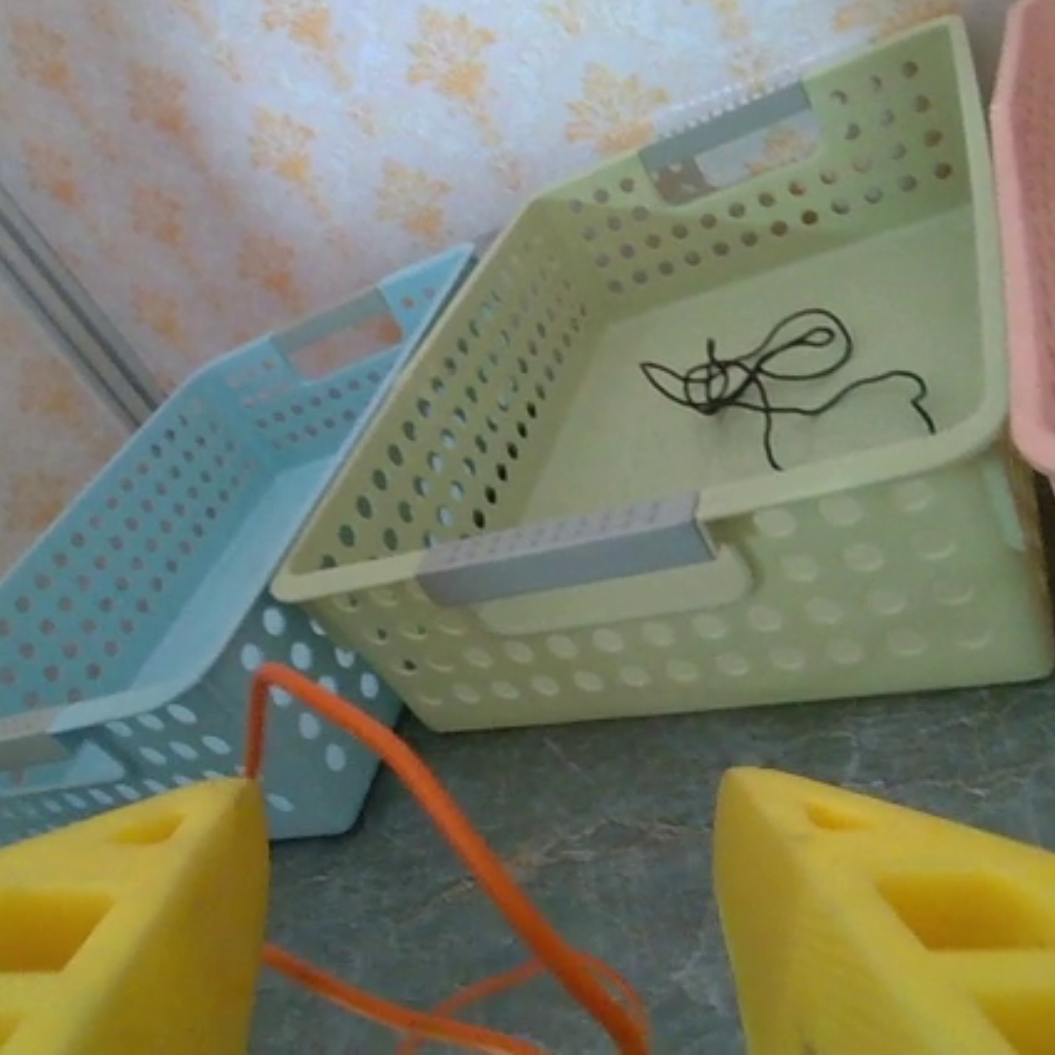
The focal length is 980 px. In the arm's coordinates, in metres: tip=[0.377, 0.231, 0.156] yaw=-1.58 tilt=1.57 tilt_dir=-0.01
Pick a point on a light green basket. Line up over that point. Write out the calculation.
Light green basket: at (541, 543)
Going straight down, the gripper lands: below the image
Offset right in the image ≈ -0.012 m
Offset up in the image ≈ 0.132 m
Image right, in the arm's axes = (cos(yaw), sin(yaw)) = (cos(-1.58), sin(-1.58)) = (-0.009, -1.000)
Image up, in the arm's axes = (-sin(yaw), cos(yaw)) = (1.000, -0.009)
Move = offset right * image right + offset up * image up = -0.012 * (-0.009, -1.000) + 0.132 * (1.000, -0.009) = (0.132, 0.011) m
Goal = tip + move = (0.377, 0.231) + (0.132, 0.011) = (0.509, 0.242) m
Length of the move = sqrt(0.132^2 + 0.011^2) = 0.132 m
Lined up before the move (within 0.02 m)? 0.132 >= 0.02, so no
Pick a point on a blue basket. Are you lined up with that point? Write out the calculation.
Blue basket: at (170, 618)
Going straight down, the gripper lands: below the image
Offset right in the image ≈ -0.253 m
Offset up in the image ≈ 0.348 m
Image right, in the arm's axes = (cos(yaw), sin(yaw)) = (cos(-1.58), sin(-1.58)) = (-0.009, -1.000)
Image up, in the arm's axes = (-sin(yaw), cos(yaw)) = (1.000, -0.009)
Move = offset right * image right + offset up * image up = -0.253 * (-0.009, -1.000) + 0.348 * (1.000, -0.009) = (0.350, 0.250) m
Goal = tip + move = (0.377, 0.231) + (0.350, 0.250) = (0.727, 0.481) m
Length of the move = sqrt(0.350^2 + 0.250^2) = 0.430 m
Lined up (within 0.02 m)? 0.430 >= 0.02, so no
